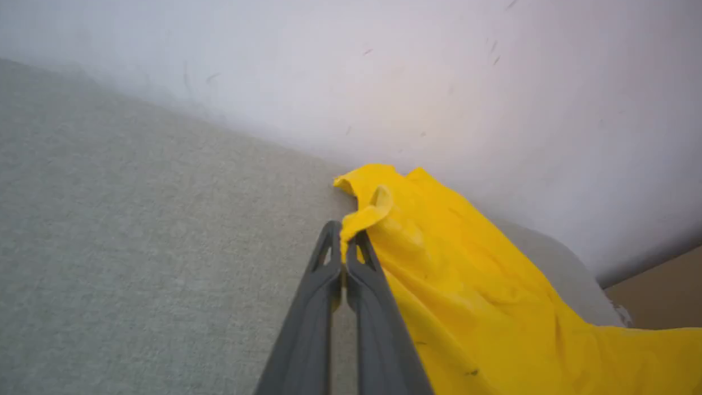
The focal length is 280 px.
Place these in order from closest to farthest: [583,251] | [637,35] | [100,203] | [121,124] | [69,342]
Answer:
[69,342]
[100,203]
[121,124]
[637,35]
[583,251]

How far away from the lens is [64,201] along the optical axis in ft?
0.666

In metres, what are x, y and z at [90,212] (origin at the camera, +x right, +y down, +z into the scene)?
(-0.197, 0.011, 0.206)

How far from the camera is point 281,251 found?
25.4cm

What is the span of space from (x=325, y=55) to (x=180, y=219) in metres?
0.298

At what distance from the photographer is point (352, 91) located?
43.7 centimetres

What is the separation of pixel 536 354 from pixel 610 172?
0.502 m

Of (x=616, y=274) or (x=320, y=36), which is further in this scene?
(x=616, y=274)

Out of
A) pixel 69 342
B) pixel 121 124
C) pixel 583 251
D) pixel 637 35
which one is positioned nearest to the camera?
pixel 69 342

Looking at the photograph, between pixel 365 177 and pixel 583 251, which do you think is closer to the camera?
pixel 365 177

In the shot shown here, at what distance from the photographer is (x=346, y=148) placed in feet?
1.696

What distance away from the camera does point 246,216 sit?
0.263 metres

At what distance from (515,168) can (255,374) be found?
0.571 metres

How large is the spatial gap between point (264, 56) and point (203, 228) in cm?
28.1

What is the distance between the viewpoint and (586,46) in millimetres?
388

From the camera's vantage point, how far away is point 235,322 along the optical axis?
199 mm

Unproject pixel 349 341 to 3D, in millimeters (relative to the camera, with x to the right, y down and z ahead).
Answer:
(-1, 114, 224)

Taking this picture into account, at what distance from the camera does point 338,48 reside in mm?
390

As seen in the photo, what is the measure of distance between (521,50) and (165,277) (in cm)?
50.8

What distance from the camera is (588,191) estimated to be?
0.611 meters

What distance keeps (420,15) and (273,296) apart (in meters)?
0.382

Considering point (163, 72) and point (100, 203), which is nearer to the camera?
point (100, 203)

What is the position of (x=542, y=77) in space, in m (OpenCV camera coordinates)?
(0.301, -0.188, 0.422)
